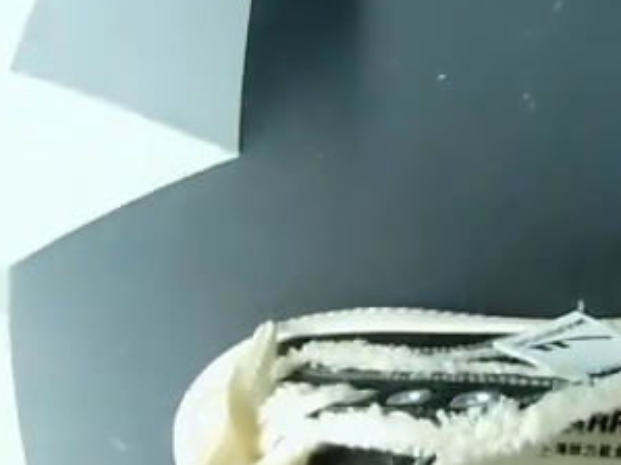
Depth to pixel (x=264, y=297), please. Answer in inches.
8.7
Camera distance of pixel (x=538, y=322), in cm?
14.6
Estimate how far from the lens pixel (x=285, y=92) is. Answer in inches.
9.3
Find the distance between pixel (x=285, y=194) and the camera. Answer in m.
0.224
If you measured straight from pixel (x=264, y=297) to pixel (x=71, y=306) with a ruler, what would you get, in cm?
21.4
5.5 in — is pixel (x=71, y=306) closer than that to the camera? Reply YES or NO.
NO
